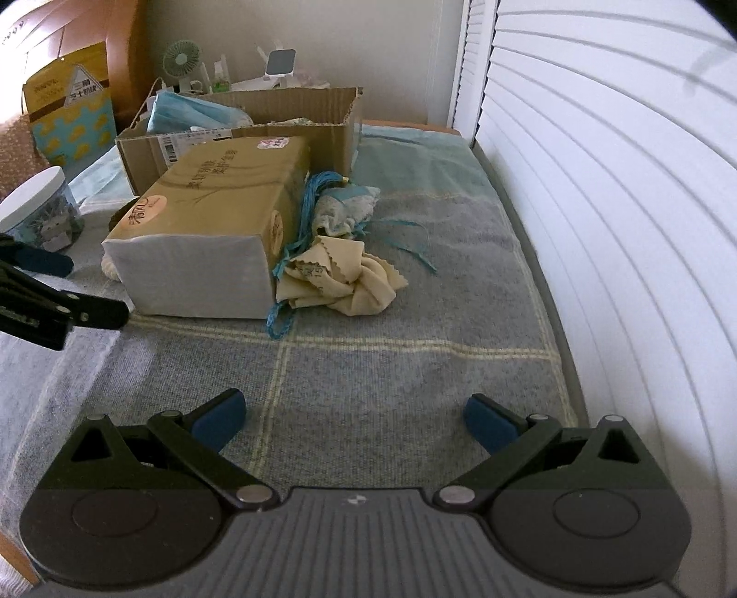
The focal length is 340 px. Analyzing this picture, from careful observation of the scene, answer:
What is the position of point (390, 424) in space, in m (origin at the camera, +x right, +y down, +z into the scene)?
(0.015, 0.047, 0.147)

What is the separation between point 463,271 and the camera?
208 mm

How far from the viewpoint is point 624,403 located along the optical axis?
12.6 cm

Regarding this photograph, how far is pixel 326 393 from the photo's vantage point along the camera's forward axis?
0.157 meters

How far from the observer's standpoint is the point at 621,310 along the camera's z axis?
138mm

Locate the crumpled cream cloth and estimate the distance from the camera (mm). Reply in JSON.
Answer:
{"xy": [343, 280], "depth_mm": 174}

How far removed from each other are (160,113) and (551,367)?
1.221 feet

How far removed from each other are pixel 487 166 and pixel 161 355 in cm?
39.9

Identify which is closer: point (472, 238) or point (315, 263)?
point (315, 263)

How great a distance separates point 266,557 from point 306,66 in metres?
1.042

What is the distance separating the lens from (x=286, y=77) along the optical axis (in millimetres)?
644

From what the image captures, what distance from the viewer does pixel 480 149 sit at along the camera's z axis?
0.416m

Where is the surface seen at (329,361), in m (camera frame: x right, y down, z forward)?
(-0.014, 0.022, 0.169)

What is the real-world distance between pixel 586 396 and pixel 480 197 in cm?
19.0

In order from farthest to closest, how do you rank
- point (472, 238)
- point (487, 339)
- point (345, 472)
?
point (472, 238), point (487, 339), point (345, 472)

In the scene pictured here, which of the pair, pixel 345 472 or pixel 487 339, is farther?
pixel 487 339

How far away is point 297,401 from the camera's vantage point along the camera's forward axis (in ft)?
0.505

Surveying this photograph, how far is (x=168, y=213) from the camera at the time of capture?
153 millimetres
